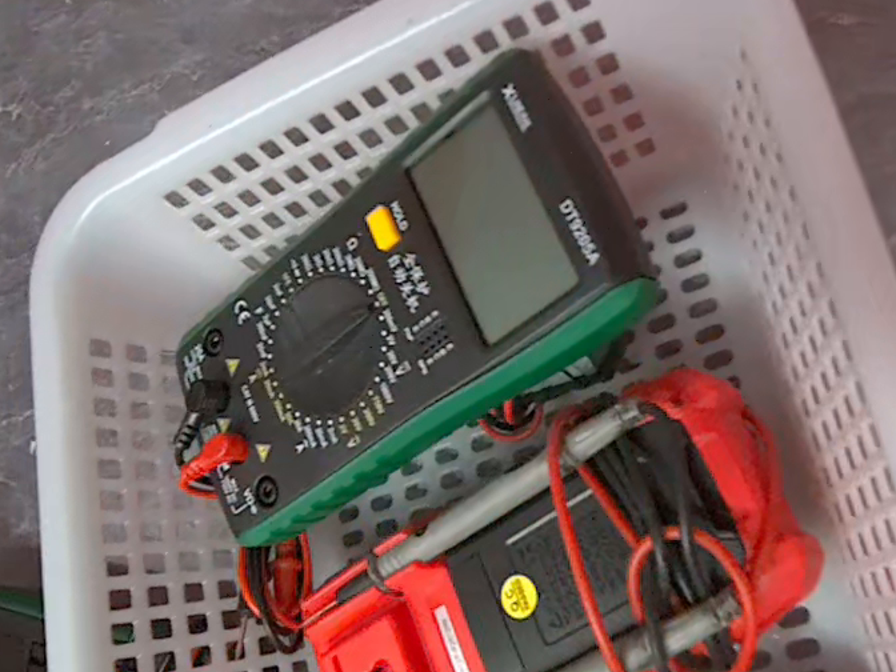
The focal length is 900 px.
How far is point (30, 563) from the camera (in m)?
0.431
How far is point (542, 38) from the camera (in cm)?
28.5
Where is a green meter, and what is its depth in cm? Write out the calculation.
Location: (424, 294)
Edge pixels: (220, 504), (604, 161)
Apparent size = √((604 − 220)² + (504 − 161)²) = 515 px
Real size ≈ 16.9 cm
Distance = focal length × real size ÷ apparent size = 900 × 16.9 ÷ 515 = 29.5 cm
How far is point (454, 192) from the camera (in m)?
0.280
